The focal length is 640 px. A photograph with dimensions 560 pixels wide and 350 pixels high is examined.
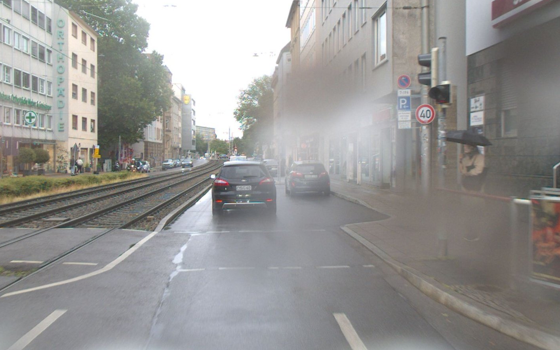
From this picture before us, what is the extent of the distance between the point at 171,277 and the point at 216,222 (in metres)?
6.70

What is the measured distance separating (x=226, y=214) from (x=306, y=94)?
4272 cm

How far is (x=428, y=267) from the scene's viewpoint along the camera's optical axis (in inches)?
321

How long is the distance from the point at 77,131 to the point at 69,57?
8088 millimetres

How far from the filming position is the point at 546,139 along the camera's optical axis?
13161 mm

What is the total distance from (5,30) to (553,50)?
50489mm

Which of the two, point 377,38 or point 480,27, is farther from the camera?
point 377,38

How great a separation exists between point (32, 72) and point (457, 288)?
196 feet

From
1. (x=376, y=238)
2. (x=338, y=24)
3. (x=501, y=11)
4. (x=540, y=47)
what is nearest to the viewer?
(x=376, y=238)

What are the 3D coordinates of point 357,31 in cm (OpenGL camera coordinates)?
(425, 757, -3529)

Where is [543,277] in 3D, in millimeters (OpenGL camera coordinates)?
(2628, -973, -6503)

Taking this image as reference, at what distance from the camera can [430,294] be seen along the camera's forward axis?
7.20 meters

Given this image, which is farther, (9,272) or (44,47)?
(44,47)

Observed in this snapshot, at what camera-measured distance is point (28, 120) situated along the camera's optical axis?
57.2 m

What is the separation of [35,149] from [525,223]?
58.4 metres

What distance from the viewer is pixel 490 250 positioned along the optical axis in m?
9.46

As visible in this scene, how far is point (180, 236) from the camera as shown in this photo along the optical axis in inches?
495

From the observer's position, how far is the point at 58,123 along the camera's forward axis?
219 ft

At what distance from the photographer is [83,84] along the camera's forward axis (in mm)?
72981

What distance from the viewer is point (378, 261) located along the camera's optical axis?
9252mm

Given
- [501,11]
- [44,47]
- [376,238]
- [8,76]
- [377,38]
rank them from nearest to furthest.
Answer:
1. [376,238]
2. [501,11]
3. [377,38]
4. [8,76]
5. [44,47]

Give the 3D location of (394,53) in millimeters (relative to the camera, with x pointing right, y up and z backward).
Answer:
(3677, 3724, -20647)

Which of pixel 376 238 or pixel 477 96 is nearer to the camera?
pixel 376 238
